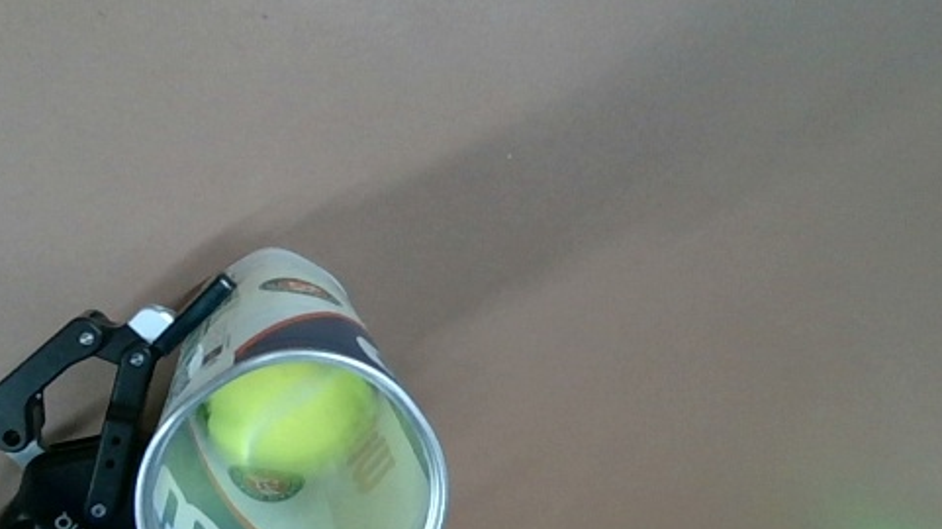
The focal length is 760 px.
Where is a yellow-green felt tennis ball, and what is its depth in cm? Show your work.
Location: (288, 416)
Endpoints: (206, 418), (373, 418)
Size in pixels = 373 − 206 = 167 px
Actual size ≈ 5.4 cm
Distance from the camera = focal length × actual size ÷ size in pixels = 760 × 5.4 ÷ 167 = 24.6 cm
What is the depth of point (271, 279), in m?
0.286
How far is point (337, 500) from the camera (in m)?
0.247
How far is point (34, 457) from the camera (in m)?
0.276
